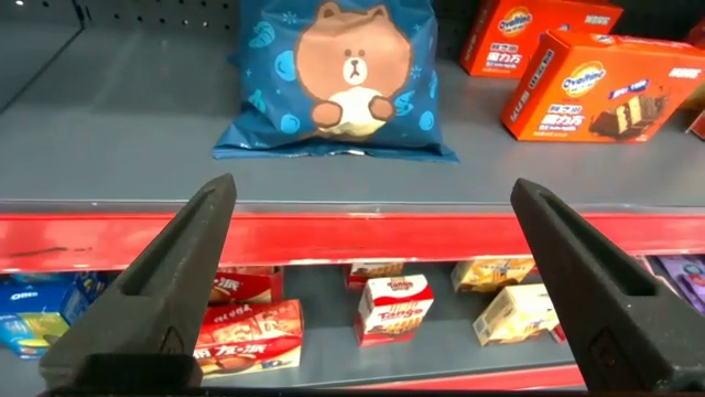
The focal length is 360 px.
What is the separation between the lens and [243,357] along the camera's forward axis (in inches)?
21.39

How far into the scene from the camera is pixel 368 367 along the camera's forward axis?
618 mm

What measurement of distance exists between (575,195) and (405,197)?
0.170 meters

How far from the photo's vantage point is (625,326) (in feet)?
0.236

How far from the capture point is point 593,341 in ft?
0.269

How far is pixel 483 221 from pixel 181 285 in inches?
10.57

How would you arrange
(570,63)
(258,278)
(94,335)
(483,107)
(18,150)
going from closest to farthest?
1. (94,335)
2. (18,150)
3. (570,63)
4. (483,107)
5. (258,278)

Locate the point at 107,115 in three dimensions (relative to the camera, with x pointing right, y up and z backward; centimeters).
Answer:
(-21.6, 7.3, -31.6)

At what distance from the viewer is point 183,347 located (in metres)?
0.083

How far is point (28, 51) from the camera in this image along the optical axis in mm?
367

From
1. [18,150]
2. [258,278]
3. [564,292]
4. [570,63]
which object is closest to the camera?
[564,292]

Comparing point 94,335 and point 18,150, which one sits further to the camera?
point 18,150

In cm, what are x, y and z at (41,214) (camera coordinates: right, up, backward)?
(-20.4, -1.1, -23.4)

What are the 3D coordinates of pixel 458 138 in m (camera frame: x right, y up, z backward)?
(0.113, 0.062, -0.381)

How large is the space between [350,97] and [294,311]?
0.374 meters

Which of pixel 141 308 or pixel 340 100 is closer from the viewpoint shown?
pixel 141 308

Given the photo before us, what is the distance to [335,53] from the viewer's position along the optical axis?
0.278 m

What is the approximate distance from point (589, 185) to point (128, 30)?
1.778 ft

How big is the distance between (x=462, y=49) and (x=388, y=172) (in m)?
0.316

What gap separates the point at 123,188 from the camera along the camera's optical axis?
10.26 inches

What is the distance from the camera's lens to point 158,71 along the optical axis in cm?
37.8

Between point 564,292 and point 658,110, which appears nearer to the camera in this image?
point 564,292

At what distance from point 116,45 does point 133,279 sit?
43.4cm
